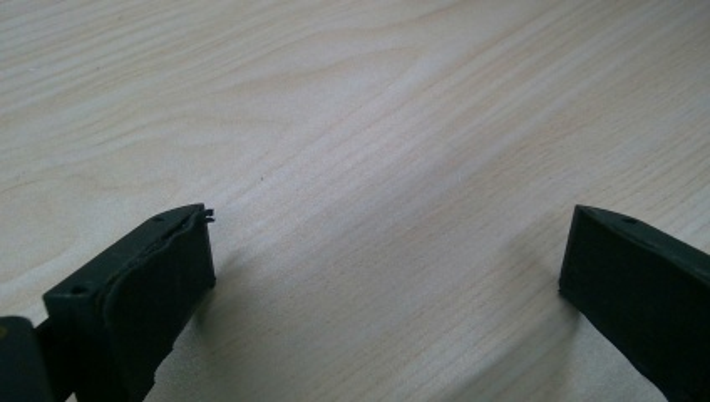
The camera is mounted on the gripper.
Distance of pixel column 635, row 255 from the lens? In centimeters, please. 6.3 centimetres
Is pixel column 262, row 359 in excess of 4 centimetres from the lens? yes
Is pixel column 469, row 163 nearer the camera than pixel column 531, row 52, or is it the reverse? pixel column 469, row 163
I'd like the distance from the camera to pixel column 476, row 99. In centimeters, please. 12.3 centimetres
Estimate the distance from the camera to pixel column 339, row 223. In centimeters, please. 10.4 centimetres
How far away from the viewer does pixel column 49, row 196 sit? In centimeters, please. 10.8 centimetres
